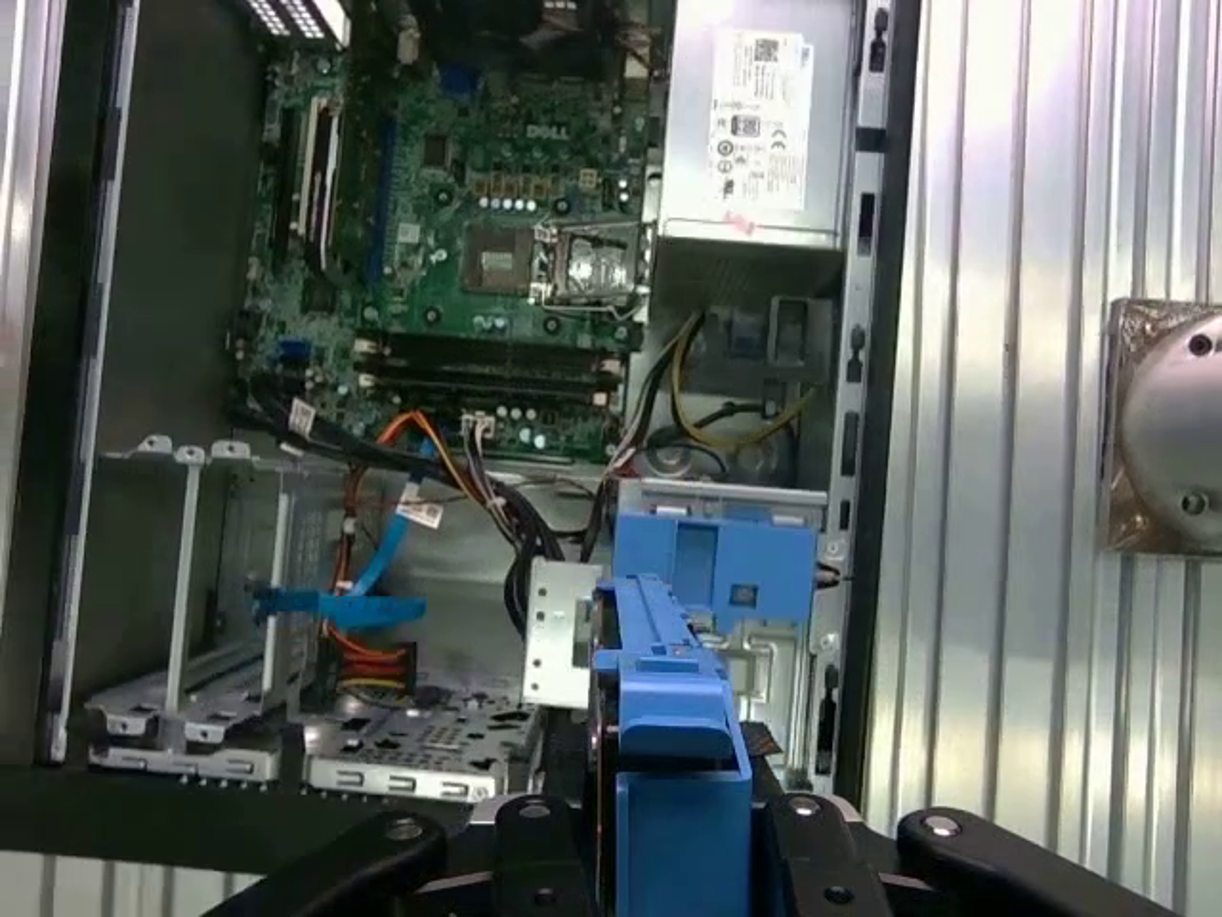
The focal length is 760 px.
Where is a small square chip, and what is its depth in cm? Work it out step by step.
Location: (499, 249)
Endpoints: (495, 293), (499, 228)
Apparent size = sqrt((499 - 495)^2 + (293 - 228)^2) = 65 px
Real size ≈ 4.0 cm
Depth = focal length * real size / apparent size = 760 * 4.0 / 65 = 46.8 cm
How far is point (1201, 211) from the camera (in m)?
0.48
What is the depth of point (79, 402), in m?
0.32
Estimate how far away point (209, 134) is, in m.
0.41
